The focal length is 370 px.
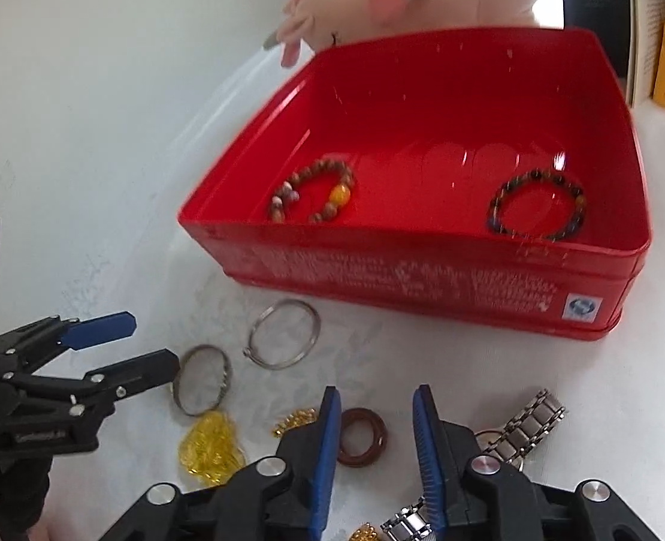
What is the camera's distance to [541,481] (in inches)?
4.55

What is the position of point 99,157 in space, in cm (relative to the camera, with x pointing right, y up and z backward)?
(-43.7, 21.5, -56.1)

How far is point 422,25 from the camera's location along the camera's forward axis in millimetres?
318

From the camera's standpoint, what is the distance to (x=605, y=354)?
5.21 inches

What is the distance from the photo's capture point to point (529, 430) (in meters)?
0.125

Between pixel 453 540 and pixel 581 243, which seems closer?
pixel 453 540

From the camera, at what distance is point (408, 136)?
28.2cm

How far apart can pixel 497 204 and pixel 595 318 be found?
9.8 cm

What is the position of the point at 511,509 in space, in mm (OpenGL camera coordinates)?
(34, -46, -54)

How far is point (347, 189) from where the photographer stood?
25.7 cm

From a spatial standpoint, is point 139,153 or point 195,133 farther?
point 139,153

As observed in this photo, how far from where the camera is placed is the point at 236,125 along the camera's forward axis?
1.451 feet

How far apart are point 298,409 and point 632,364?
0.170m

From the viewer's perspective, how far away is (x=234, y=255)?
21.5 centimetres

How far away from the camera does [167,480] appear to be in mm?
189

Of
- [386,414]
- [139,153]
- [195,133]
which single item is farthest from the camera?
[139,153]

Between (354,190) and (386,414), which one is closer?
(386,414)

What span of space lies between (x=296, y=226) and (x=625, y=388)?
16.7 cm

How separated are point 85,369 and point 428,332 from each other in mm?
324

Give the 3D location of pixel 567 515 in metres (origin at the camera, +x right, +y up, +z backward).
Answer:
(0.050, -0.053, -0.054)

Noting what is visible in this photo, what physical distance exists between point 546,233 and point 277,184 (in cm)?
20.6

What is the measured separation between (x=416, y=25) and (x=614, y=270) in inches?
13.42

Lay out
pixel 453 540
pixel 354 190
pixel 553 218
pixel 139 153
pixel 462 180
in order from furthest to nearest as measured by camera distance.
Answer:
1. pixel 139 153
2. pixel 354 190
3. pixel 462 180
4. pixel 553 218
5. pixel 453 540
